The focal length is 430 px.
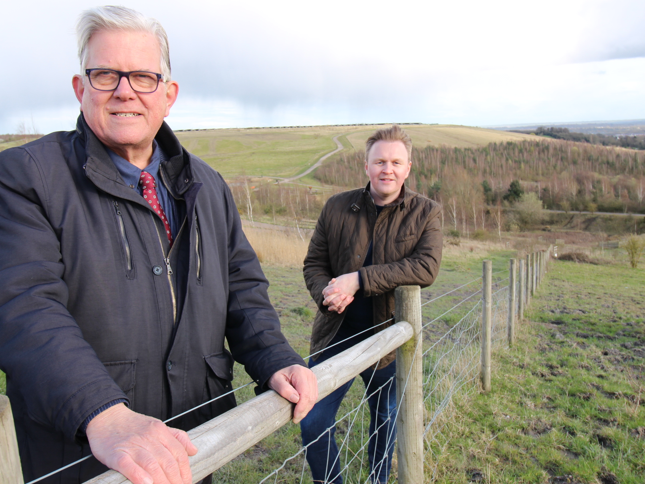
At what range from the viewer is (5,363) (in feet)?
3.37

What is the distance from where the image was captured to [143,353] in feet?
4.46

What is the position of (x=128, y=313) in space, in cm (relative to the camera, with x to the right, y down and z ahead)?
(-59, 22, 132)

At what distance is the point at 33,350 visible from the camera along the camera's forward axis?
1030 mm

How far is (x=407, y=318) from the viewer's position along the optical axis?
2358 millimetres

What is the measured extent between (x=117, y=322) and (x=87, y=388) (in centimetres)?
31

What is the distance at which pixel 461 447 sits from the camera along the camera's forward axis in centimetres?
351

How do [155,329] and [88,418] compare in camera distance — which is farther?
[155,329]

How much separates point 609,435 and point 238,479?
313cm

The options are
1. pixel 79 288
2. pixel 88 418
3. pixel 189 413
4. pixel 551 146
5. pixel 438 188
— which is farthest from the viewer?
pixel 551 146

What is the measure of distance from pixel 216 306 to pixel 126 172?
22.1 inches

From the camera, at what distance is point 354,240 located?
2.77 meters

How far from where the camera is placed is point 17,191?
1.22 m

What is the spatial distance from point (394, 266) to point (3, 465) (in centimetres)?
209

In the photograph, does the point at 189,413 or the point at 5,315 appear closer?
the point at 5,315

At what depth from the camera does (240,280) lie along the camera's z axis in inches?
69.3

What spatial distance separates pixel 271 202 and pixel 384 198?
36114 mm

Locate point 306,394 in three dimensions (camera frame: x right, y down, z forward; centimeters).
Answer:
(-5, 51, 145)

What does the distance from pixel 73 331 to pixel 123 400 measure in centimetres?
22

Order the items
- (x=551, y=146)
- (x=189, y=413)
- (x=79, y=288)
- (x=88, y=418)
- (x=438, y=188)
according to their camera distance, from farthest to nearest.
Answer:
(x=551, y=146), (x=438, y=188), (x=189, y=413), (x=79, y=288), (x=88, y=418)

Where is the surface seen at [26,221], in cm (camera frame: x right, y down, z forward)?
(-81, -6, 118)

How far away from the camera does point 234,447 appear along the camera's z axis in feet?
3.97

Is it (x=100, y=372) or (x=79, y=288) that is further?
(x=79, y=288)
